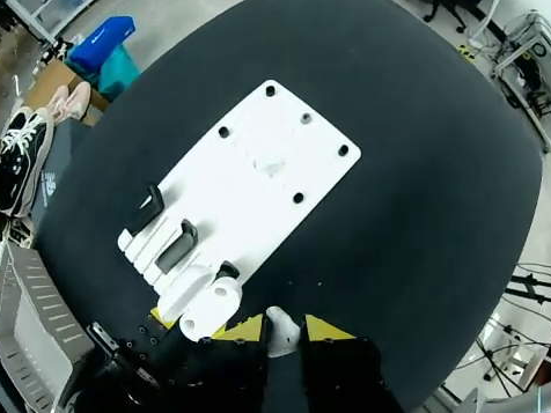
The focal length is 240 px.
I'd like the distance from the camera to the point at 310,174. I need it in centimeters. I'd say 28.1 centimeters.
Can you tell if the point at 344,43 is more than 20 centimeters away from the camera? yes
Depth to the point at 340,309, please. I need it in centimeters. About 26.9 centimeters from the camera.
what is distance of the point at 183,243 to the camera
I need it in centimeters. Estimated at 25.0 centimeters.
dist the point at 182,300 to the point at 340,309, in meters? Approximately 0.203 meters.
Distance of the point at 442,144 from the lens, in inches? 11.6 inches, roughly.
